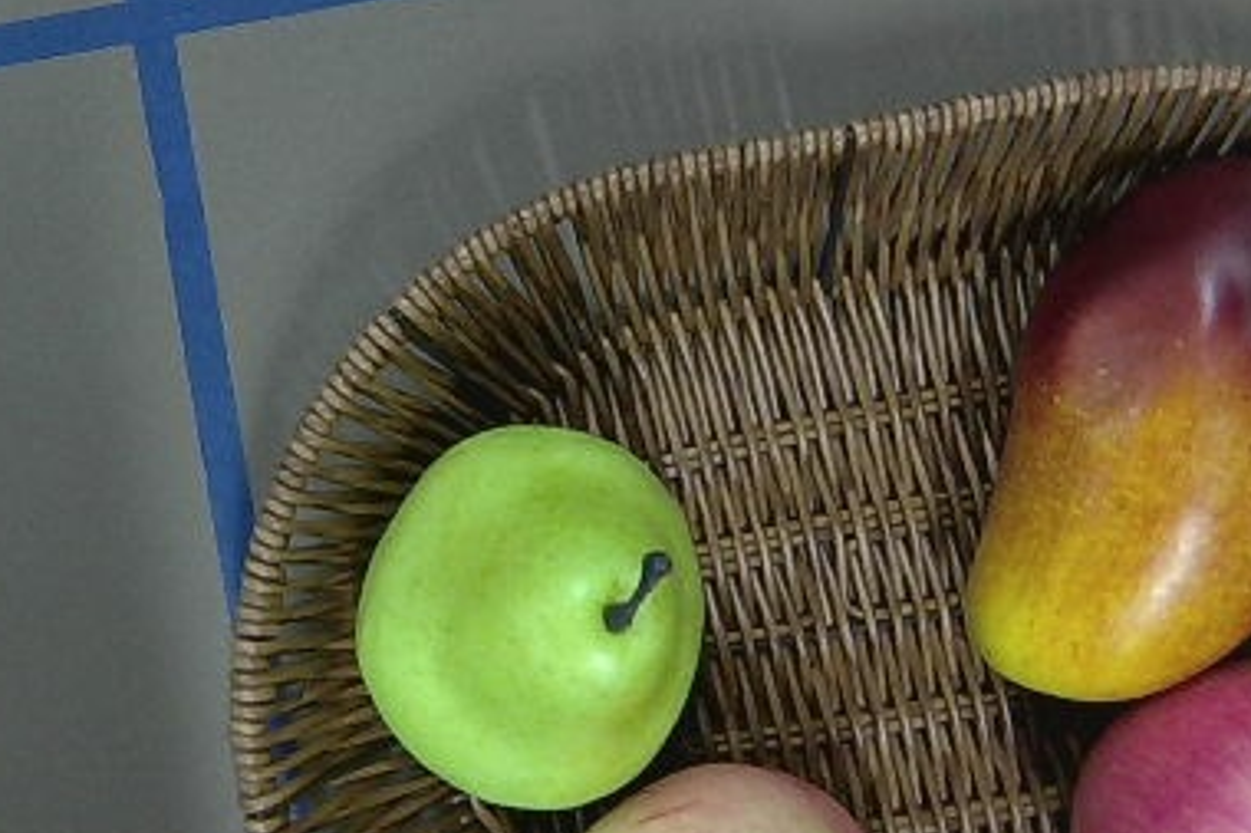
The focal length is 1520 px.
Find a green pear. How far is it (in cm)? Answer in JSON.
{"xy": [528, 610], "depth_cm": 27.5}
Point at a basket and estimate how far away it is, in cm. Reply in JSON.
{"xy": [791, 396], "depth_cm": 35.1}
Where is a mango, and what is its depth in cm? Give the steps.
Position in the image: (1170, 429)
Edge pixels: (1122, 700), (1243, 160)
Span in the image = sqrt((1243 - 1122)^2 + (700 - 160)^2) = 553 px
Physical span: about 11.3 cm
Depth = focal length * physical span / span in the image = 1520 * 11.3 / 553 = 31.1 cm
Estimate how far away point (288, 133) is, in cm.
36.3
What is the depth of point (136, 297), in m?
0.362
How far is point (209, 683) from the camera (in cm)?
36.0
